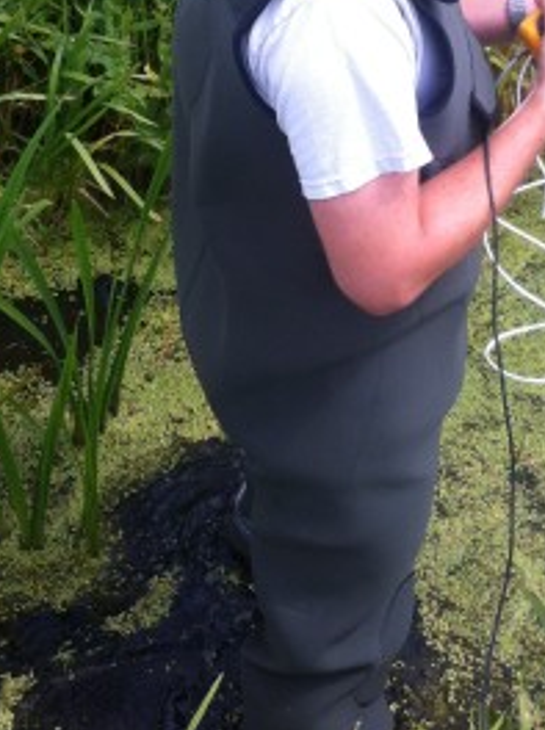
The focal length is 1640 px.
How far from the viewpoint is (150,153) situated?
99.5 inches

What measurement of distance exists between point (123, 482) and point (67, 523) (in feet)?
0.34

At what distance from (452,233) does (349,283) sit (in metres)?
0.10

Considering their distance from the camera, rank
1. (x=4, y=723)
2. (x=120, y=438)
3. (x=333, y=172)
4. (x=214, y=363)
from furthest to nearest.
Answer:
(x=120, y=438)
(x=4, y=723)
(x=214, y=363)
(x=333, y=172)

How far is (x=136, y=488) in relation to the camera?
2.20 m

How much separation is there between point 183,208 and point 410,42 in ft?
1.31

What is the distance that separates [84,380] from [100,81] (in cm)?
43

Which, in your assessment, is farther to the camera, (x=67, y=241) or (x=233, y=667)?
(x=67, y=241)

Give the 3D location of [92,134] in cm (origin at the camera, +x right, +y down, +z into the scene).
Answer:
(-29, -37, 262)

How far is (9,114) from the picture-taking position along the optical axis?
8.38ft

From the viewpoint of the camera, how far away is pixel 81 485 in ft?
7.25

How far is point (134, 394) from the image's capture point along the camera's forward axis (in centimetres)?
232

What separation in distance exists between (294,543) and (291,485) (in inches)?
3.2

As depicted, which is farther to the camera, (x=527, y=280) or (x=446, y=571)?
(x=527, y=280)

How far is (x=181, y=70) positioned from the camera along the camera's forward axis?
1.54 meters

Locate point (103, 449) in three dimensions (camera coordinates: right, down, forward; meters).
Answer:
(-0.23, 0.11, 2.25)

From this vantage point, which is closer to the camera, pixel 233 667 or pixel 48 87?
pixel 233 667

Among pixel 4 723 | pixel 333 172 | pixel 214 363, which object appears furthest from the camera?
pixel 4 723

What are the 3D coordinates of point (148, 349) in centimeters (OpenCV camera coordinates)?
(-18, -2, 239)

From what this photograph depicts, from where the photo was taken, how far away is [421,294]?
153 cm

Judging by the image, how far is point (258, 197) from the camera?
1457 mm

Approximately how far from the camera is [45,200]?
2.27 m

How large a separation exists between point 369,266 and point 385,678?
759 mm
